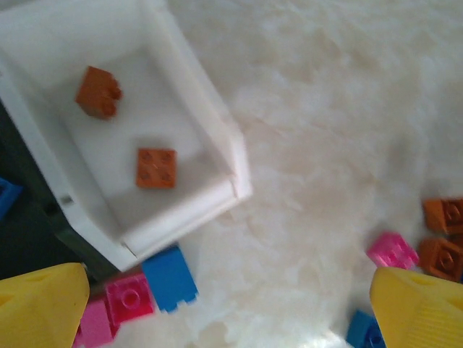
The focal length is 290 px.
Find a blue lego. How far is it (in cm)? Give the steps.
Position in the image: (166, 271)
Edges: (158, 253), (179, 301)
Size in pixels = sqrt((179 - 158)^2 + (301 - 253)^2) = 52 px
True size: about 4.0 cm
Depth = focal length * true size / size in pixels = 290 * 4.0 / 52 = 22.3 cm
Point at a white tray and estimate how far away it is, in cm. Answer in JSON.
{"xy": [171, 106], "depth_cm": 26.4}
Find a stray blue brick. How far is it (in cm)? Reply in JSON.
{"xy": [10, 191], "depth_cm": 21.5}
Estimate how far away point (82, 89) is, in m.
0.221
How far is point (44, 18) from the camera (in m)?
0.185
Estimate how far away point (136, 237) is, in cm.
20.4
